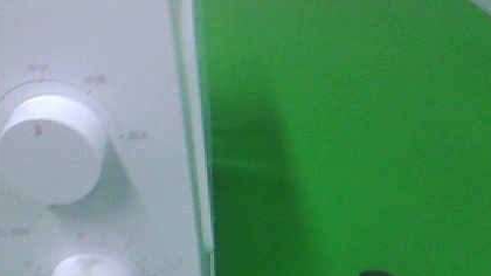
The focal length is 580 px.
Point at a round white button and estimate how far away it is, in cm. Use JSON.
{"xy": [50, 145], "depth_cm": 19.6}
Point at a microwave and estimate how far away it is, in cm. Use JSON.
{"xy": [7, 115], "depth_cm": 20.4}
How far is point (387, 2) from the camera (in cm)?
82.5
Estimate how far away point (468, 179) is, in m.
0.456
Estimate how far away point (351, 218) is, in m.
0.427
